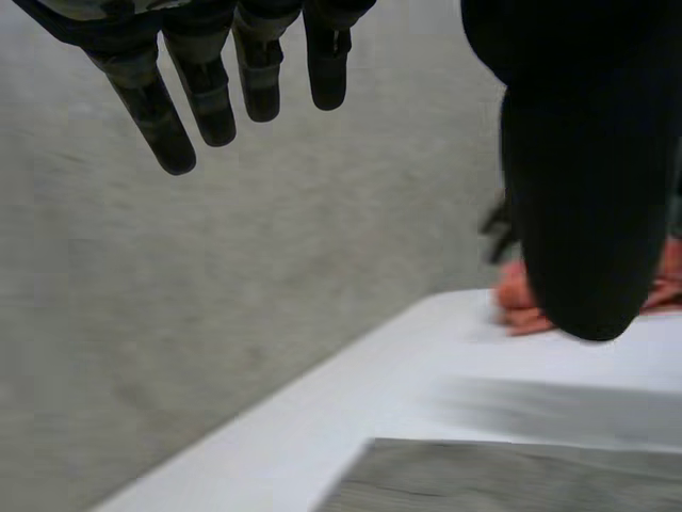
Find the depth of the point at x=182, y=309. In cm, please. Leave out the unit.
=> 61.4
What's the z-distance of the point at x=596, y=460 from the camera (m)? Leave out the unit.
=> 0.301
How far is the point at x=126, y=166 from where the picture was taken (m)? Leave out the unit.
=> 0.591
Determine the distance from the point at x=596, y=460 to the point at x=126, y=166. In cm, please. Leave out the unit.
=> 63.4
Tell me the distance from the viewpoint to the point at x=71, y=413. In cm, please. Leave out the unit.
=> 51.3
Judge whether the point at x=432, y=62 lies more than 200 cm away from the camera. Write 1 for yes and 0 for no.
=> 0
